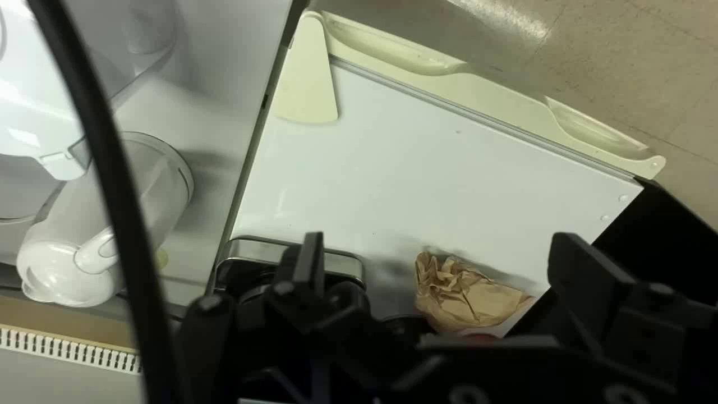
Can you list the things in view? Paper bag, white kettle-like jug, black cable, white surfaces, cream-coloured panel, tiled floor, black gripper
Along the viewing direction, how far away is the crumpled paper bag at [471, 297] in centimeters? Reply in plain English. Roughly 55.1 centimetres.
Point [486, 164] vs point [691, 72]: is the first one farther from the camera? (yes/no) No.
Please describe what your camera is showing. Your black gripper is over a white surface with a crumpled brown paper bag on it, next to a counter with a white jug-like appliance and a black cable in front.
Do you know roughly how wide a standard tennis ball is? A standard tennis ball is about 6.7 cm in diameter.
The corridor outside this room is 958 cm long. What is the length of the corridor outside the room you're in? 958 cm
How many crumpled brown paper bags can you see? There is one crumpled brown paper bag.
